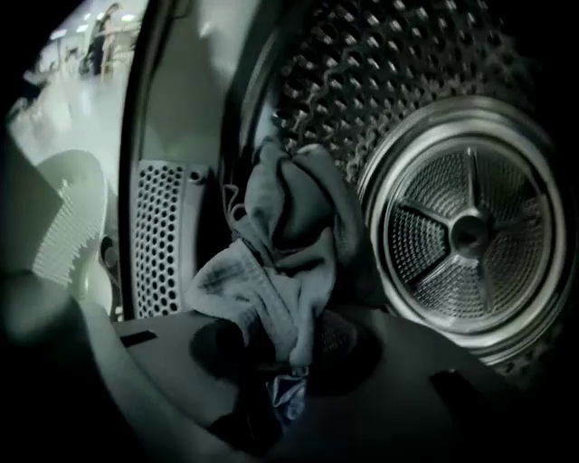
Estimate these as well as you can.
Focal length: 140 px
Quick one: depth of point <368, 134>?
~23.4 centimetres
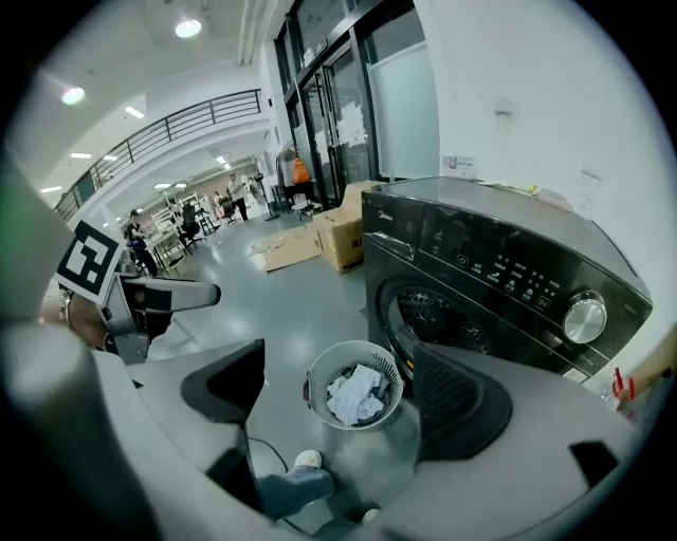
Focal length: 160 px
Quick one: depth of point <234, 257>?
~227.1 centimetres
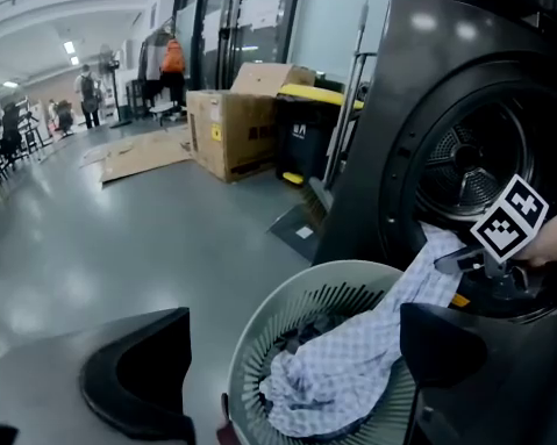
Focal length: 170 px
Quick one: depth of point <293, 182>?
~108.4 centimetres
